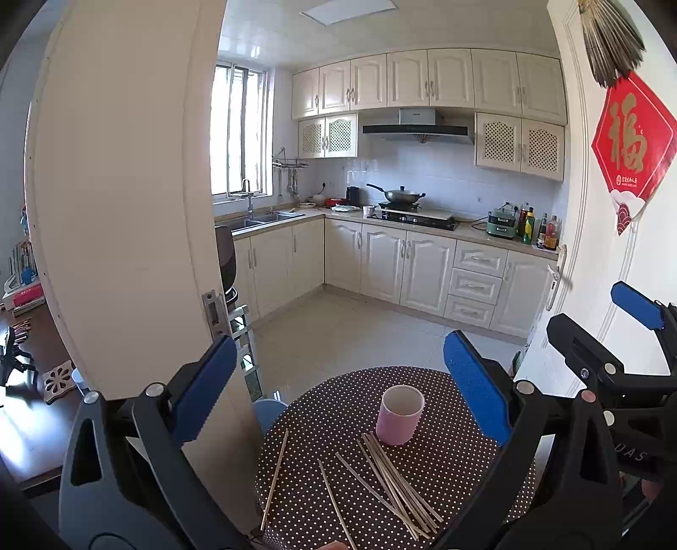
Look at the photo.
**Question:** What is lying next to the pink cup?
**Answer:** Thin wooden sticks

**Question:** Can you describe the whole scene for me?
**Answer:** A round surface with a dark polka-dot cover stands in front of a kitchen, holding a pink cup and several thin wooden sticks. Behind it are cream cabinets, a sink by a window, and a stove with a pan under a range hood. Dark gripper parts with blue pads reach in from both sides, and a red diamond-shaped decoration hangs on the white door at the right.

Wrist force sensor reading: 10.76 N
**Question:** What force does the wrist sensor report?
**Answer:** 10.76 N

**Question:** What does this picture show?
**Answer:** It shows a view into a kitchen with cream cabinets, with a pink cup and thin sticks on a polka-dot surface in front and dark grippers with blue pads at the sides.

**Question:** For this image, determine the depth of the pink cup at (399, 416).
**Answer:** 0.38 m

